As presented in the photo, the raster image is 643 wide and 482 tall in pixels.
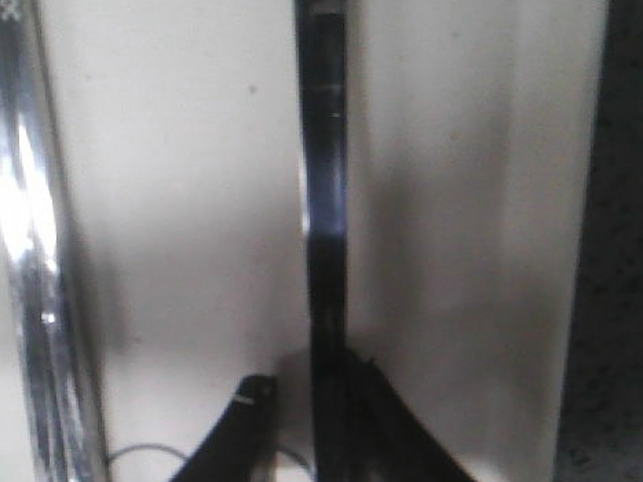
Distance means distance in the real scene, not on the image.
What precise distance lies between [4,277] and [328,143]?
2.46 inches

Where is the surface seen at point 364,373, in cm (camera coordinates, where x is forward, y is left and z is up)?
(11.3, -0.7, -2.2)

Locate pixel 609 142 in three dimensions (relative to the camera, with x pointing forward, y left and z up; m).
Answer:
(0.113, -0.047, 0.016)

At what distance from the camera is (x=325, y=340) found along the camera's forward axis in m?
0.120

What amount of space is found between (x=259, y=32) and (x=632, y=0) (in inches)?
2.26

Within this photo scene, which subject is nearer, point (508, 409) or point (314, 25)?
point (314, 25)

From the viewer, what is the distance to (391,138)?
0.367ft

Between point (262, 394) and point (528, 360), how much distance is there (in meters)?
0.051

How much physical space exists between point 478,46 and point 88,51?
6.2 centimetres

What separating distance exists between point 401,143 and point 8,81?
0.064 m

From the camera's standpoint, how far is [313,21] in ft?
0.337

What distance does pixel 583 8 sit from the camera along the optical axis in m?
0.105

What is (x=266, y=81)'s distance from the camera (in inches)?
4.28

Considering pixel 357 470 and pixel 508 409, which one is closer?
pixel 357 470

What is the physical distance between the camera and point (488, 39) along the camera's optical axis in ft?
0.348

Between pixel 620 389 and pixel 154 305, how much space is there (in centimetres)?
8.7

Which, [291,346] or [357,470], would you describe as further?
[291,346]

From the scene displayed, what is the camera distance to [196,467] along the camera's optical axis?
83mm

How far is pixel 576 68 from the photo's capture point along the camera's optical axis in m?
0.108

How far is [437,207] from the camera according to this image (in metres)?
0.115

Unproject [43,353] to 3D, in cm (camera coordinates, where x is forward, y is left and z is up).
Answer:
(12.3, 5.1, -2.0)
